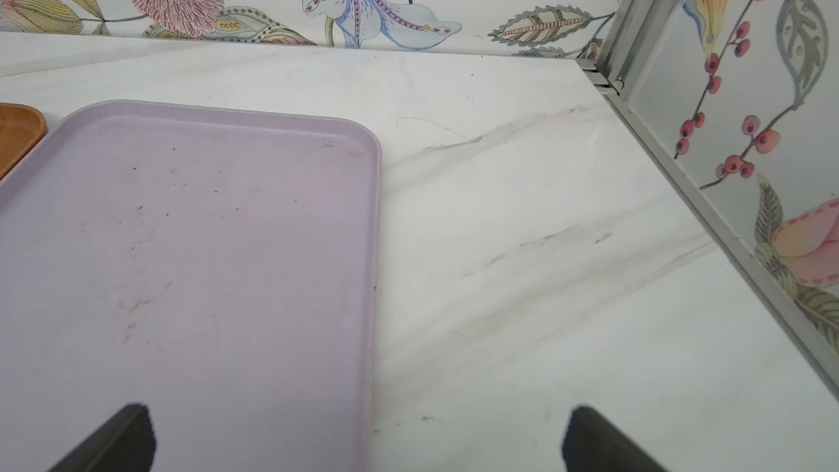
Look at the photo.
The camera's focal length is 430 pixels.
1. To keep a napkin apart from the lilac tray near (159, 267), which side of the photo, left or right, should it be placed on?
Right.
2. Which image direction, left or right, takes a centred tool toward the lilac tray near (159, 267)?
Left.
